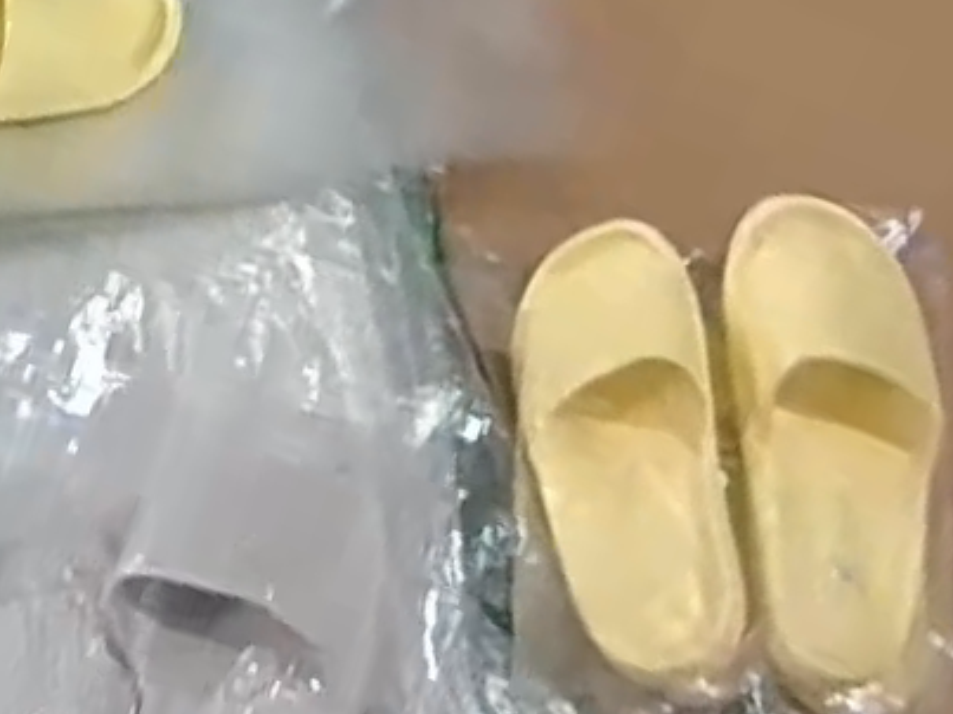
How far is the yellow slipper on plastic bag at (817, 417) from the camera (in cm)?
71.6
